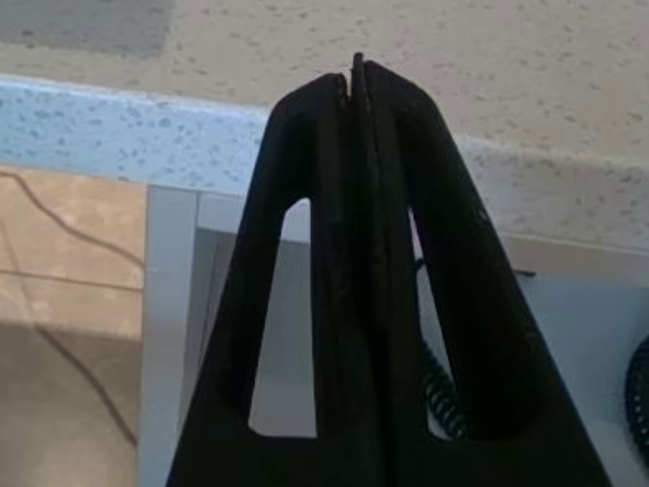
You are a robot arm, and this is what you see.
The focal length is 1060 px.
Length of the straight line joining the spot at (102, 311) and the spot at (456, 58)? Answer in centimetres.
roughly 101.2cm
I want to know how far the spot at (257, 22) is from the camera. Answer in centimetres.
roughly 36.2cm
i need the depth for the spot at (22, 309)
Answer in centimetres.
roughly 128.5cm
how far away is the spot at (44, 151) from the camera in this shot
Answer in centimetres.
roughly 33.9cm
